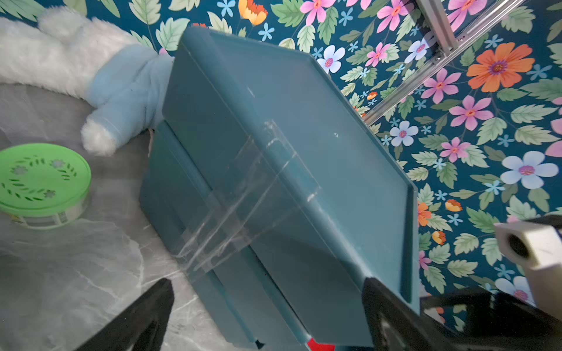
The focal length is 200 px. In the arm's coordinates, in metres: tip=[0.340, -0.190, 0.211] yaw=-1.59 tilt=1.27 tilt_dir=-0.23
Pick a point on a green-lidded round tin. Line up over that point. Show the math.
Green-lidded round tin: at (45, 174)
Where the gripper would land: (171, 330)
Offset right in the image ≈ -0.159 m
Offset up in the image ≈ 0.097 m
Image right, in the arm's axes = (cos(yaw), sin(yaw)) = (cos(-1.59), sin(-1.59)) = (-0.019, -1.000)
Image up, in the arm's axes = (-sin(yaw), cos(yaw)) = (1.000, -0.019)
Move = offset right × image right + offset up × image up = -0.159 × (-0.019, -1.000) + 0.097 × (1.000, -0.019) = (0.100, 0.157) m
New position = tip + move = (0.340, -0.190) + (0.100, 0.157) = (0.440, -0.033) m
Distance to move = √(0.100² + 0.157²) = 0.186 m
Lined up already (within 0.02 m)? 0.186 ≥ 0.02, so no
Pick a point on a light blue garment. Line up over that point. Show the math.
Light blue garment: at (126, 94)
Where the gripper would land: (171, 330)
Offset right in the image ≈ -0.146 m
Offset up in the image ≈ 0.213 m
Image right, in the arm's axes = (cos(yaw), sin(yaw)) = (cos(-1.59), sin(-1.59)) = (-0.019, -1.000)
Image up, in the arm's axes = (-sin(yaw), cos(yaw)) = (1.000, -0.019)
Move = offset right × image right + offset up × image up = -0.146 × (-0.019, -1.000) + 0.213 × (1.000, -0.019) = (0.216, 0.142) m
New position = tip + move = (0.340, -0.190) + (0.216, 0.142) = (0.556, -0.048) m
Distance to move = √(0.216² + 0.142²) = 0.258 m
Lined up already (within 0.02 m)? 0.258 ≥ 0.02, so no
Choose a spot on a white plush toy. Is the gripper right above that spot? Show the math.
White plush toy: at (79, 57)
Where the gripper would land: (171, 330)
Offset right in the image ≈ -0.204 m
Offset up in the image ≈ 0.231 m
Image right, in the arm's axes = (cos(yaw), sin(yaw)) = (cos(-1.59), sin(-1.59)) = (-0.019, -1.000)
Image up, in the arm's axes = (-sin(yaw), cos(yaw)) = (1.000, -0.019)
Move = offset right × image right + offset up × image up = -0.204 × (-0.019, -1.000) + 0.231 × (1.000, -0.019) = (0.235, 0.200) m
New position = tip + move = (0.340, -0.190) + (0.235, 0.200) = (0.575, 0.010) m
Distance to move = √(0.235² + 0.200²) = 0.309 m
Lined up (within 0.02 m)? 0.309 ≥ 0.02, so no
